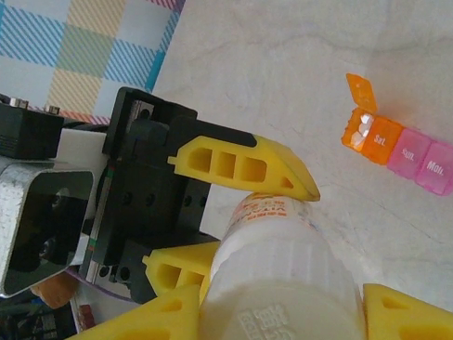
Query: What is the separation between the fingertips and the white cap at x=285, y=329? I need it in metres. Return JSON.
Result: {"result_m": 0.012}
